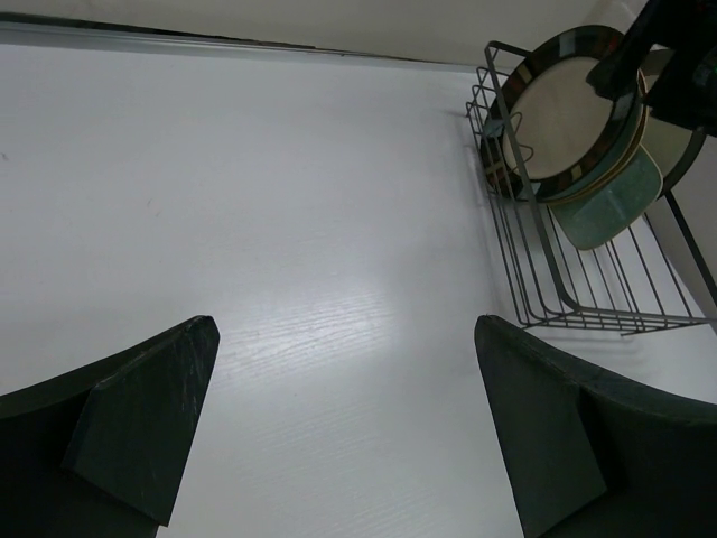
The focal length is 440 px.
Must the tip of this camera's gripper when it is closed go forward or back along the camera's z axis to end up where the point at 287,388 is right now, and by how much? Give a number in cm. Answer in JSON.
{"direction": "forward", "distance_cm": 25.4}

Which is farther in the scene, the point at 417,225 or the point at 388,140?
the point at 388,140

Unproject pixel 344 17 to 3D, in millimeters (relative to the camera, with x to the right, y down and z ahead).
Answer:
(-24, -367, 619)

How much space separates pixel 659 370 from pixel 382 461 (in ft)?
1.38

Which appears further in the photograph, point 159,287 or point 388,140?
point 388,140

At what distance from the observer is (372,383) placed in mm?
434

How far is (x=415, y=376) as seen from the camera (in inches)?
17.84

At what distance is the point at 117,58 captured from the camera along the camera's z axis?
50.4 cm

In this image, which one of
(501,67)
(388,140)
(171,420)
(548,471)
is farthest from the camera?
(501,67)

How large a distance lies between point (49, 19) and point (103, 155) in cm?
20.4

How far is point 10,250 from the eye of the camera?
373mm

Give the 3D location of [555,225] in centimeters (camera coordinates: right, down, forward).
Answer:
(28.7, -7.4, 64.7)

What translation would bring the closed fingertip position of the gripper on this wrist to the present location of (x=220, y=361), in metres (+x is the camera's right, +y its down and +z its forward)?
(-0.121, 0.061, 0.244)

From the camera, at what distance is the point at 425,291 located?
50.5cm

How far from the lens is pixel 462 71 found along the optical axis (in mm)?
739

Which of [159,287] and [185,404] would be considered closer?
[185,404]

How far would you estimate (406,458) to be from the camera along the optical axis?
1.350 feet

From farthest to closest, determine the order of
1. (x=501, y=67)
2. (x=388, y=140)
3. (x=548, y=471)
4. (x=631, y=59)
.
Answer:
(x=501, y=67), (x=388, y=140), (x=631, y=59), (x=548, y=471)

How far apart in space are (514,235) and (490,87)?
30.0cm

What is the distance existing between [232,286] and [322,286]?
91 mm

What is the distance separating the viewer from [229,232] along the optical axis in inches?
17.83

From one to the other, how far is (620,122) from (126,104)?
55.6 cm

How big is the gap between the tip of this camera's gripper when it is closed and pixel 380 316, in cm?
32.3

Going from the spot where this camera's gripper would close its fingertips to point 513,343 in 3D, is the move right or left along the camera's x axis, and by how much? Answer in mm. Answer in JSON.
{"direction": "right", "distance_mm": 46}

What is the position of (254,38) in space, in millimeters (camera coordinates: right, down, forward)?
(-148, -327, 601)

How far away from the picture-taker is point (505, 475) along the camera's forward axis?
17.26 inches

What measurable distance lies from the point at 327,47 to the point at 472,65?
28.1 centimetres
